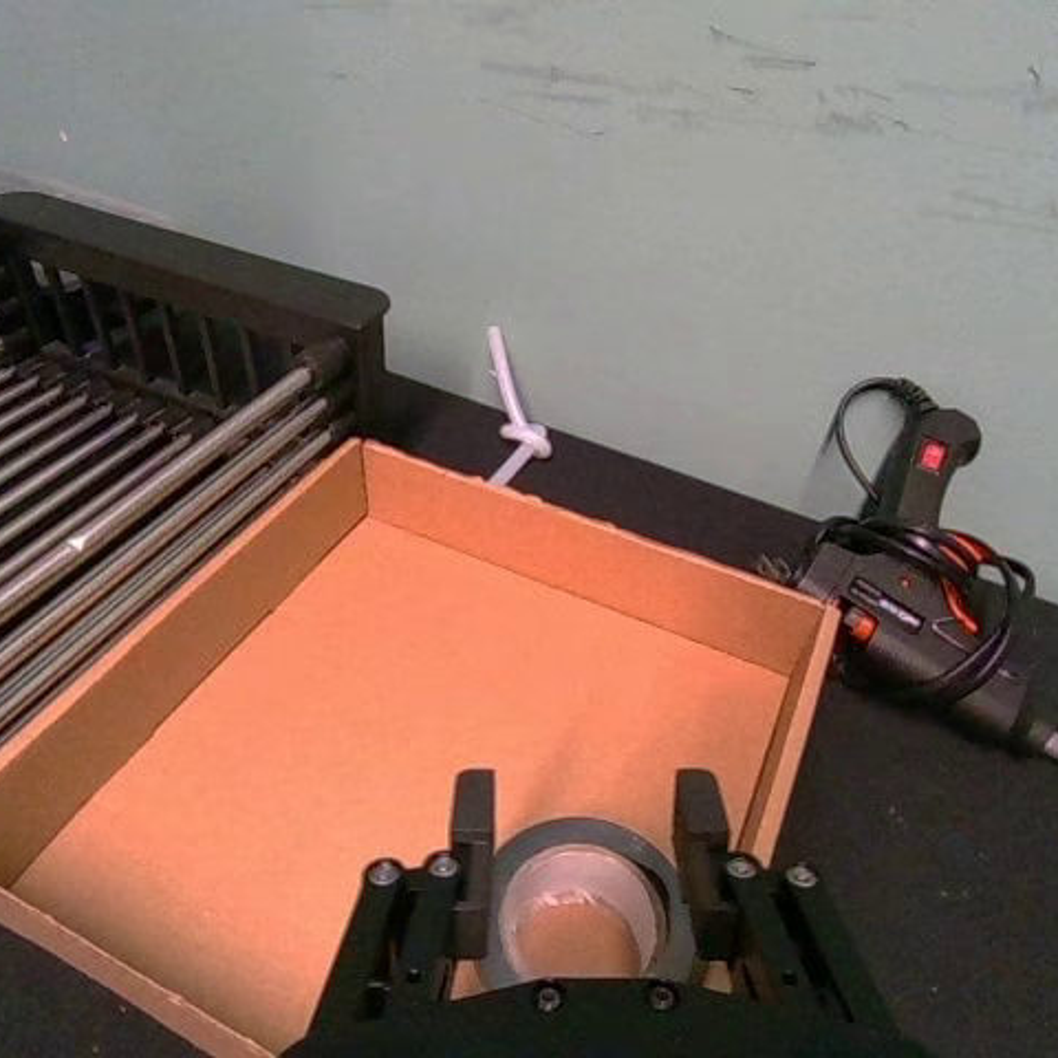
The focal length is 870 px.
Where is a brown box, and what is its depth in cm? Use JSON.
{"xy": [415, 622], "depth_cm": 33.4}
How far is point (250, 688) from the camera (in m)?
0.305
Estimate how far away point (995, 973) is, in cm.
24.8
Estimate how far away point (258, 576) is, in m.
0.317
